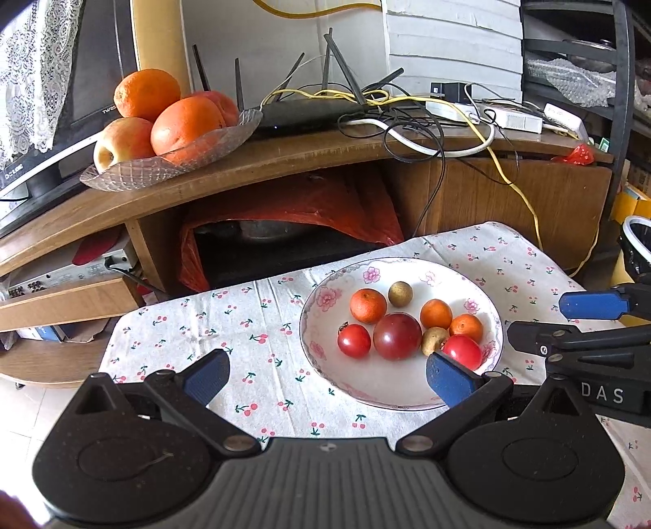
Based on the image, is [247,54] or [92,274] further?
[247,54]

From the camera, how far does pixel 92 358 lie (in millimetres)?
438

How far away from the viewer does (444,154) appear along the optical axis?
30.8cm

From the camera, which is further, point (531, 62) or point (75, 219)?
point (531, 62)

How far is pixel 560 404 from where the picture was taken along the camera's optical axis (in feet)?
0.223

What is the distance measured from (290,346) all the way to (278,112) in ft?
1.136

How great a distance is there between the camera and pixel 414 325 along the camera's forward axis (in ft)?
0.786

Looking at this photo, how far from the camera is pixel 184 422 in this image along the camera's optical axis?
0.211ft

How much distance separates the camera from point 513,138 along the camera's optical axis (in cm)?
35.6

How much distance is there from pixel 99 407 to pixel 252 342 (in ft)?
0.698

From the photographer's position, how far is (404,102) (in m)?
0.418

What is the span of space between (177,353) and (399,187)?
0.441 meters

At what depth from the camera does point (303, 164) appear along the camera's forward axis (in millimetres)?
310

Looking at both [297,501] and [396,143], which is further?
[396,143]

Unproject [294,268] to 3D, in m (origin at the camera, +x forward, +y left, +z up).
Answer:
(0.419, 0.047, 0.018)

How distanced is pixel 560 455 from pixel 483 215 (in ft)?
1.408

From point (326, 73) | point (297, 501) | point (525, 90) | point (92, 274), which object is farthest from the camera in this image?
point (525, 90)

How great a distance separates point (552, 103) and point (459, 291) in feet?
2.173

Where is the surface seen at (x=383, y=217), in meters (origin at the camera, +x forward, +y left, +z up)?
(0.493, -0.092, 0.106)

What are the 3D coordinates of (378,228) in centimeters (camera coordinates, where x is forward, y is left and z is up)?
(47.6, -8.0, 8.6)

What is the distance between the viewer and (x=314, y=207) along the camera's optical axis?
0.400m

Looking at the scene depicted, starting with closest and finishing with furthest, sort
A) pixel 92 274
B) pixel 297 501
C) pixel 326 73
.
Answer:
pixel 297 501, pixel 92 274, pixel 326 73

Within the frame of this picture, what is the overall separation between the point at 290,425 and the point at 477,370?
0.152 m
